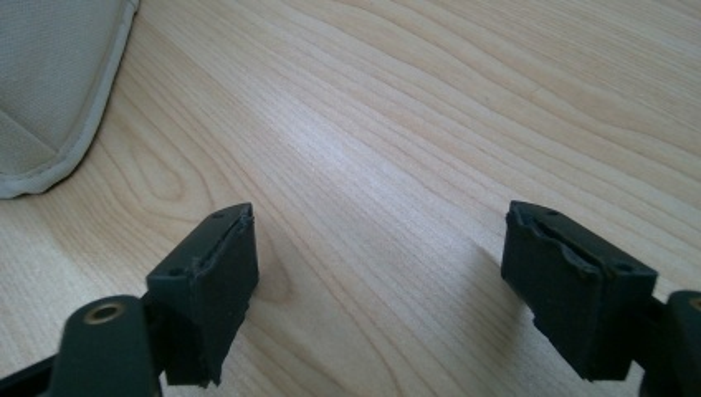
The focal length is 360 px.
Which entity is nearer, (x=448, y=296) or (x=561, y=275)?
(x=561, y=275)

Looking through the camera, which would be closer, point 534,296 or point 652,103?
point 534,296

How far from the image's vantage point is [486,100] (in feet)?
0.454

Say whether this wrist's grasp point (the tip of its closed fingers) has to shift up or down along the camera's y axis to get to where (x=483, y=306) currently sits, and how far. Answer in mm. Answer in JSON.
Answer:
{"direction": "down", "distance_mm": 24}

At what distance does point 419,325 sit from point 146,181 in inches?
3.86

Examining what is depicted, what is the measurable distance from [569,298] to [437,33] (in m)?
0.130

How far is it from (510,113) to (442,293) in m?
0.076

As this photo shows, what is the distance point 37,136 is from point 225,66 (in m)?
0.069

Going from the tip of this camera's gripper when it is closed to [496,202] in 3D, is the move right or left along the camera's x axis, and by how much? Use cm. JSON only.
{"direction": "right", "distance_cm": 3.9}

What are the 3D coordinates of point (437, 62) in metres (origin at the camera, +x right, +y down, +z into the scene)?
(0.036, -0.057, 0.149)

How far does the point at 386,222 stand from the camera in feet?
0.368

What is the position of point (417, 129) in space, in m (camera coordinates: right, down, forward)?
(0.025, -0.025, 0.131)

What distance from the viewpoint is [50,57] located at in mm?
112

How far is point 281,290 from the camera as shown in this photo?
0.101 metres

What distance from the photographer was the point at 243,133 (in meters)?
0.130

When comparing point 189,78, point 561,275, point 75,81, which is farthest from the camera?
point 189,78

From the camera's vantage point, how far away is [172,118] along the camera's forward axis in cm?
13.3

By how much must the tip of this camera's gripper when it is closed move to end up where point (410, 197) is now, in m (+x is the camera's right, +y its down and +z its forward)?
(0.011, -0.007, 0.004)

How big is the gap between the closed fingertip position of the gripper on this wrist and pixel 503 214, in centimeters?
4.0

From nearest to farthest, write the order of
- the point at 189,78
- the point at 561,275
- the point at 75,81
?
the point at 561,275 → the point at 75,81 → the point at 189,78

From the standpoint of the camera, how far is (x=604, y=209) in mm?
114

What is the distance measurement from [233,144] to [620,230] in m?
0.129

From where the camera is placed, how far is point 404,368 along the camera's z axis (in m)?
0.091

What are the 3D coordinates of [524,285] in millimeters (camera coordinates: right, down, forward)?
(39, 19, 80)

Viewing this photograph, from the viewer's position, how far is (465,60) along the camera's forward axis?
15.0 centimetres

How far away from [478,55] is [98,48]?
5.91 inches
